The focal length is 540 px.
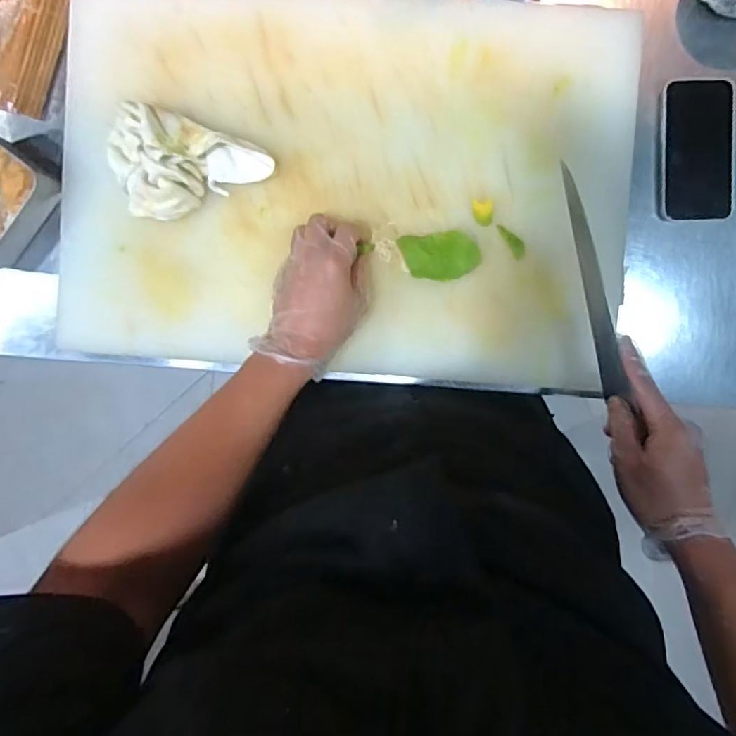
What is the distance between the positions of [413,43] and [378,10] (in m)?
0.048

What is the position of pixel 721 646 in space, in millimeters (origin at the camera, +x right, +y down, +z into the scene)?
(263, 201, 400)

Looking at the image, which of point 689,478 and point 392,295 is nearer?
point 689,478

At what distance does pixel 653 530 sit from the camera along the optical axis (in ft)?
1.429

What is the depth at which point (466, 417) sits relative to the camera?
1.679 feet

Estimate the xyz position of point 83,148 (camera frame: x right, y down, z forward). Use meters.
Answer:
(-0.290, -0.236, 0.588)

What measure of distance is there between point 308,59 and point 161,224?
0.228 meters

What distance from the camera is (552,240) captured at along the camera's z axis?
20.60 inches

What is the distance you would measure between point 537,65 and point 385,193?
0.678 feet

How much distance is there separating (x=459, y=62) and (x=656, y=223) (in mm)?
267

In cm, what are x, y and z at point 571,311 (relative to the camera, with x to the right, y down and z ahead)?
(20.9, -6.0, 52.2)

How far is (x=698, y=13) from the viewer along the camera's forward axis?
47.6cm

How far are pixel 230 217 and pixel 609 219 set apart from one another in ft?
1.299

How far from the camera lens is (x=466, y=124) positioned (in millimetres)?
520

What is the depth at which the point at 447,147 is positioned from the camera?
1.736ft

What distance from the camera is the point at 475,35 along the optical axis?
1.636 ft

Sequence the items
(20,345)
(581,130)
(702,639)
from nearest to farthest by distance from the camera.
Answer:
1. (702,639)
2. (581,130)
3. (20,345)

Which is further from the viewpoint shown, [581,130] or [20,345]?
[20,345]

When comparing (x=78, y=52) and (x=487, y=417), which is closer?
(x=487, y=417)

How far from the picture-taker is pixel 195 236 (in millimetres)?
588

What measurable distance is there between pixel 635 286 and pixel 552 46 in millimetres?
268

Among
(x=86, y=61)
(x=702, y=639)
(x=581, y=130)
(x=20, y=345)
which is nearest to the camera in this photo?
(x=702, y=639)

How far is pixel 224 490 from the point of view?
0.445 m
